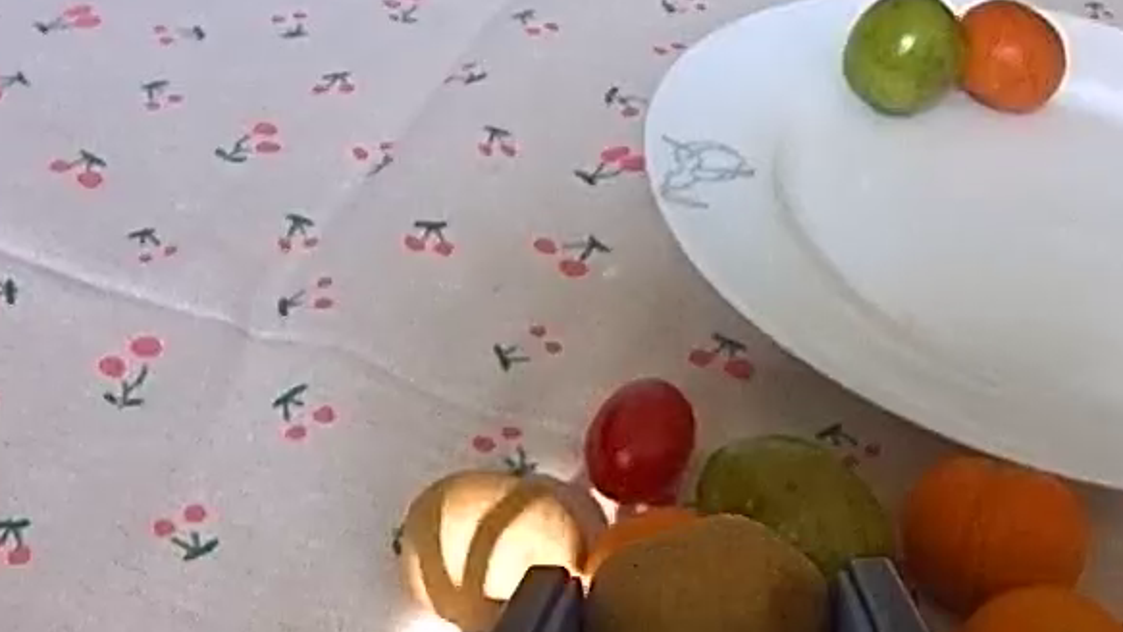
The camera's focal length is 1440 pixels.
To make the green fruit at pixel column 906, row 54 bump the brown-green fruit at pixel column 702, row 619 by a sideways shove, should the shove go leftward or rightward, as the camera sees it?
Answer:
leftward
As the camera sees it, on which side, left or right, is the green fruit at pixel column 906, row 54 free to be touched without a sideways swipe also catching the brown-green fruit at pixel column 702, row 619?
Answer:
right
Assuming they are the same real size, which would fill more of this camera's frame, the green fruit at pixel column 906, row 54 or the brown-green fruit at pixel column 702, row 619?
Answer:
the brown-green fruit
